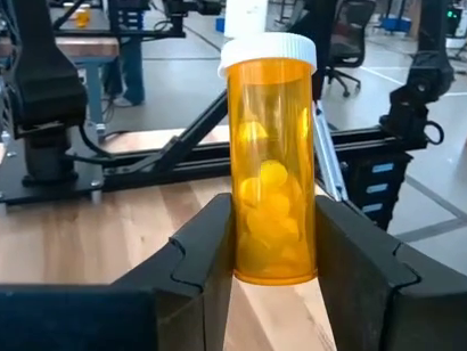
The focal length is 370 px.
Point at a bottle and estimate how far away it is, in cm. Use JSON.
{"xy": [267, 59], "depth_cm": 9.7}
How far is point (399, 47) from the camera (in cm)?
531.0
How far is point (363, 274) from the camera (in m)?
0.070
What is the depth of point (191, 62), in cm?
429.7
